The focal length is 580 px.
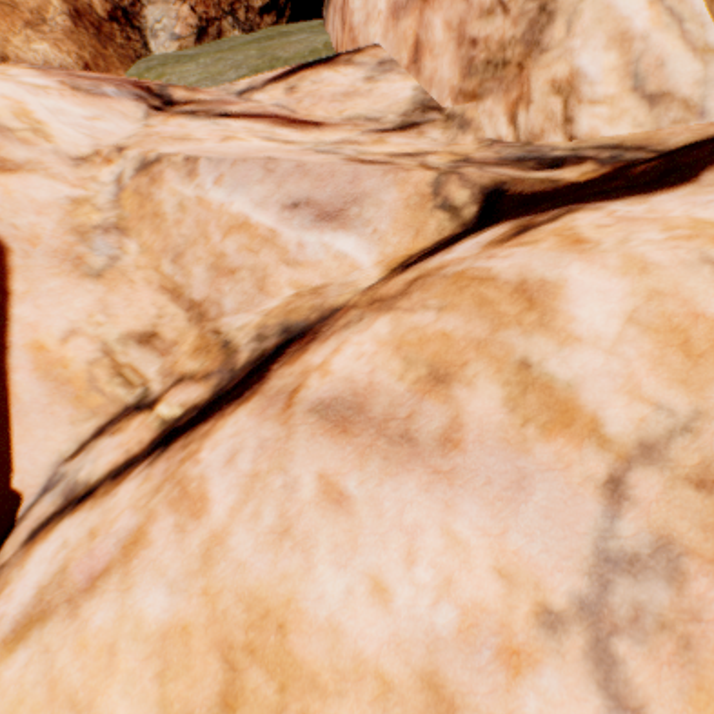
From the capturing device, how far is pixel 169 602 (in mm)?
3113

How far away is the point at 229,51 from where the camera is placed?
13362mm

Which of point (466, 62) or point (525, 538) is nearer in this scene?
point (525, 538)

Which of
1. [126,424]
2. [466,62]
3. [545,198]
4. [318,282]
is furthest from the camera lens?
[466,62]

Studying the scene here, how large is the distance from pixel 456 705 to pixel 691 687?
84 cm

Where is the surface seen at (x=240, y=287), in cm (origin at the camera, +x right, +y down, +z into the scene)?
(-102, -66, 544)

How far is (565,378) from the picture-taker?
2.74 metres

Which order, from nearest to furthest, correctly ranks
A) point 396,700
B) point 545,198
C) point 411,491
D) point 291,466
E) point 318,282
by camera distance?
point 396,700 → point 411,491 → point 291,466 → point 545,198 → point 318,282

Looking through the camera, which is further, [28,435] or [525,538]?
[28,435]

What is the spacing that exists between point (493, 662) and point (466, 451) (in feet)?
2.78

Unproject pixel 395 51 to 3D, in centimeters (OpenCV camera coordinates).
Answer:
(57, -458, 820)

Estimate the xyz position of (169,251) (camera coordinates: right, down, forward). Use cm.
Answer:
(-181, -108, 599)

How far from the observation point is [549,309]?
2967 mm

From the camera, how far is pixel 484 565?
252 cm

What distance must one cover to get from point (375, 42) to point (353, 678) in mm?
8982

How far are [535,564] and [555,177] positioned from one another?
3204 mm

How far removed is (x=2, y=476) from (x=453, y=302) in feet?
11.5

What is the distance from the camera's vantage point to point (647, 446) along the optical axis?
7.98ft

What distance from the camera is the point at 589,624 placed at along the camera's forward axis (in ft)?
7.37

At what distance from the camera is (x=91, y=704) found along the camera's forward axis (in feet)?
9.95

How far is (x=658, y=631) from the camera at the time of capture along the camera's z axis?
6.99 ft

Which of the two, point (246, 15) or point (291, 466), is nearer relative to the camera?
point (291, 466)

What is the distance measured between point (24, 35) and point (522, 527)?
12900mm
